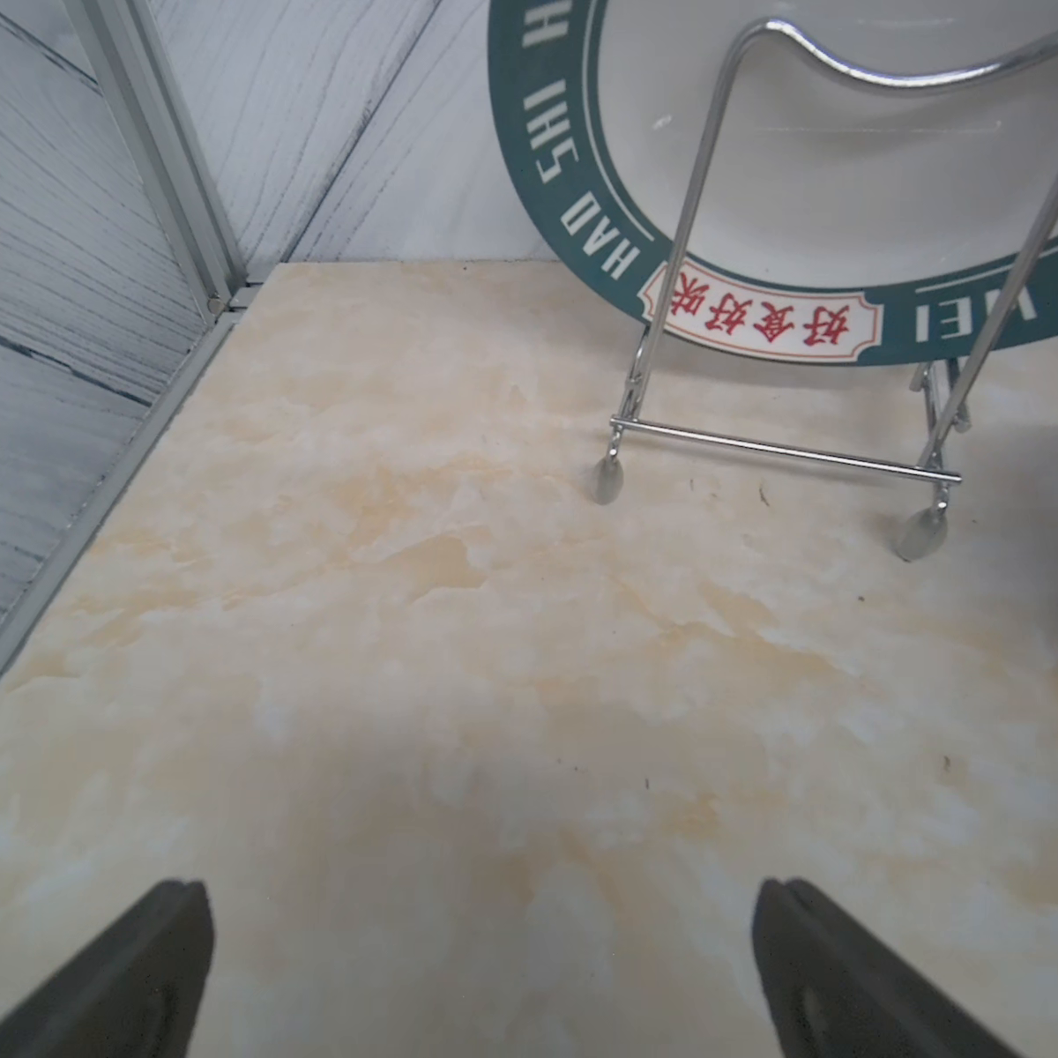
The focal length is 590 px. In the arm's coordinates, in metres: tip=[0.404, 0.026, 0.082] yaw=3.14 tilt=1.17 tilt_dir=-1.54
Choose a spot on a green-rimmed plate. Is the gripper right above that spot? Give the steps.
Green-rimmed plate: pixel (545, 167)
Where the gripper would land: (485, 970)
Gap right in the image ≈ 0.028 m
Gap up in the image ≈ 0.178 m
Image right, in the arm's axes = (cos(yaw), sin(yaw)) = (cos(3.14), sin(3.14)) = (-1.000, 0.002)
Image up, in the arm's axes = (-sin(yaw), cos(yaw)) = (-0.002, -1.000)
Move = gap right × image right + gap up × image up = 0.028 × (-1.000, 0.002) + 0.178 × (-0.002, -1.000) = (-0.028, -0.178) m
New position = tip + move = (0.404, 0.026) + (-0.028, -0.178) = (0.376, -0.152) m
Length of the move = √((-0.028)² + (-0.178)²) = 0.180 m
Lined up (within 0.02 m)? 0.180 ≥ 0.02, so no
